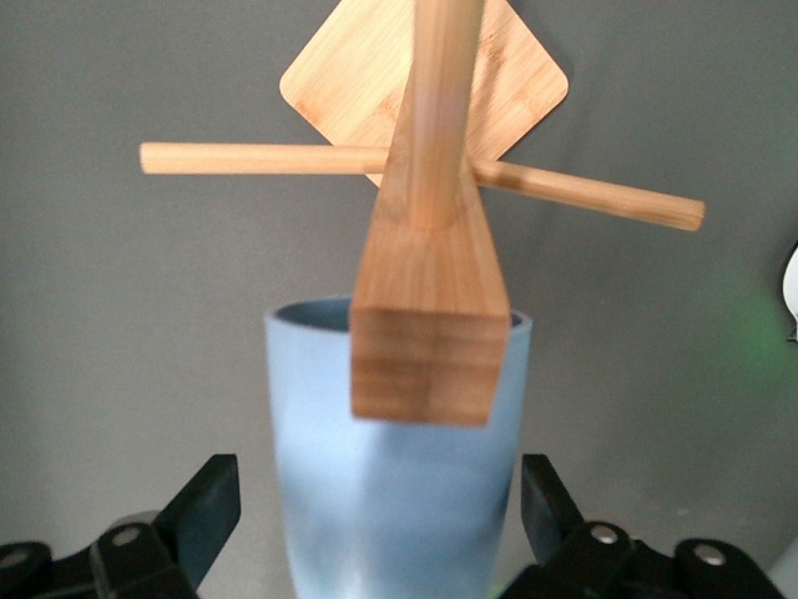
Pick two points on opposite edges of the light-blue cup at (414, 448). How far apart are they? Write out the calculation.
True size ≈ 6.9 cm
Edges: (274, 448), (516, 448)
Size in pixels = 516 − 274 = 242 px
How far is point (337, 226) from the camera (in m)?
0.434
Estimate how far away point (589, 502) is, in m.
0.617
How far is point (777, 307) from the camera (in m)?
0.457
